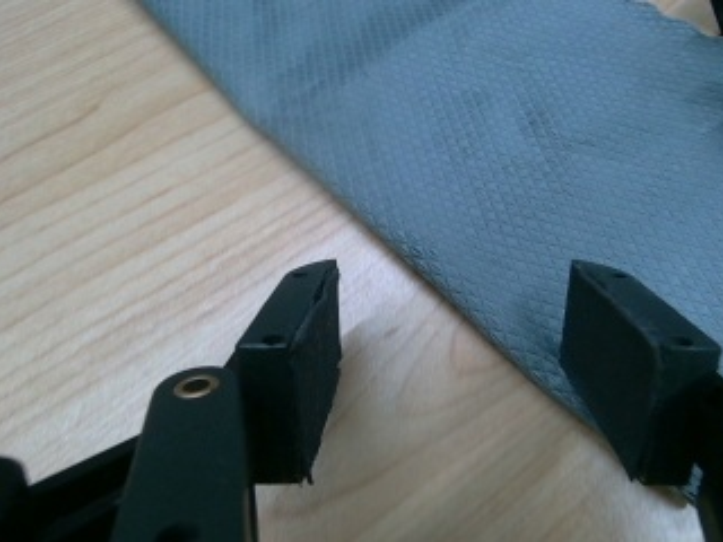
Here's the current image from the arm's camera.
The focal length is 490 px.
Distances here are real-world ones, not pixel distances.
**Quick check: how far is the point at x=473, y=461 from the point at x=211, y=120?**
4.6 in

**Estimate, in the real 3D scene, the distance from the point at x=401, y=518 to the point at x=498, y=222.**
2.8 in

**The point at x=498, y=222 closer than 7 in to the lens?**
yes

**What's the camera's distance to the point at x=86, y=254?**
5.1 in

